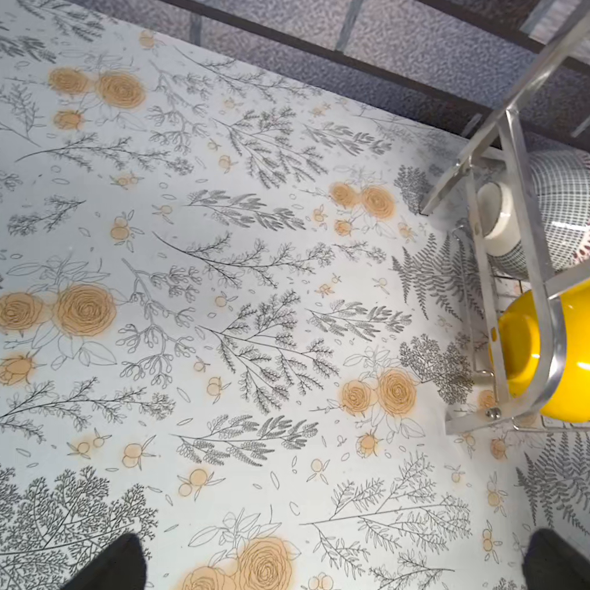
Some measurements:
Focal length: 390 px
Measured sideways from the fingers, the position of the yellow bowl at <577, 354> is one hundred seventy-seven millimetres right.
Measured left/right from the fingertips, the lattice bowl at <565, 203> sits one hundred ninety millimetres right.
The gripper's remaining advance to be level with the lattice bowl at <565, 203> is two hundred sixty-four millimetres.
For the fingertips to be even with the yellow bowl at <577, 354>, the arm must advance one hundred eighty-one millimetres.
